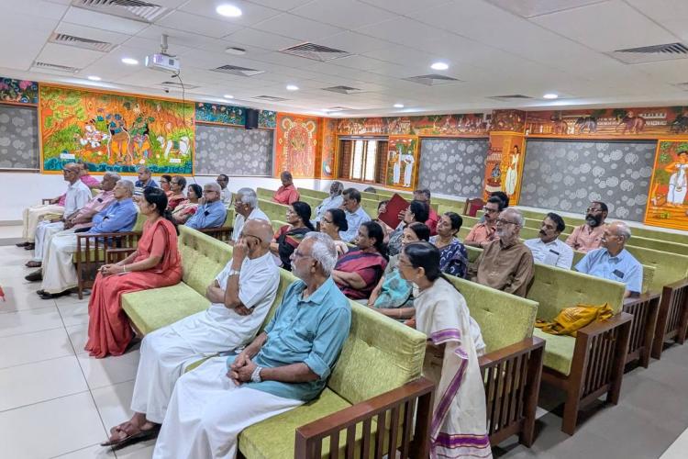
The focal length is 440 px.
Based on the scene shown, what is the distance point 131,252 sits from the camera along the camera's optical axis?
4004mm

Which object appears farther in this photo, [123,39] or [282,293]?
[123,39]

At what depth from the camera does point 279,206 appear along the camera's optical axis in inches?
235

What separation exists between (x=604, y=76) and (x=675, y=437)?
3.73m

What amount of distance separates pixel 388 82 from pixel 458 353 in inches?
192

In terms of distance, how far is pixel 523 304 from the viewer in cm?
236

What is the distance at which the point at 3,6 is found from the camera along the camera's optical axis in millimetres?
3568

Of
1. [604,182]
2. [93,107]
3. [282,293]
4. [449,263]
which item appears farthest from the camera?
[93,107]

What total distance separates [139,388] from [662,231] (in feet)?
22.6

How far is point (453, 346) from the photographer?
192cm

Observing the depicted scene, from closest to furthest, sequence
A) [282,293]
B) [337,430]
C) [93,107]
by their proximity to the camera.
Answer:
[337,430] < [282,293] < [93,107]

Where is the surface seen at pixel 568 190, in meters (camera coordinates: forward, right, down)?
(7.61, 3.87, -0.67)

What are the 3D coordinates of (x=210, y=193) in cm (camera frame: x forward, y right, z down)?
(510, -154, -42)

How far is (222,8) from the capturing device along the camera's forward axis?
334 centimetres

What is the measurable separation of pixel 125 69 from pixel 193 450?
6176 mm

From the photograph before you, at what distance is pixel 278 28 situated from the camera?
380cm

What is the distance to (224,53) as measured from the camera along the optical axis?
4.92 m

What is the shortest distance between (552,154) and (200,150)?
7.43 metres

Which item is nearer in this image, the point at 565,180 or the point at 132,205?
the point at 132,205

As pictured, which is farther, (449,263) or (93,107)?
(93,107)

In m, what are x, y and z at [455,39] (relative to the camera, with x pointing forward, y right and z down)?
(3.71, 0.94, -1.60)

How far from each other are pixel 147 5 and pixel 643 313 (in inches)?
179

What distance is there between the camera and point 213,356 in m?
2.35
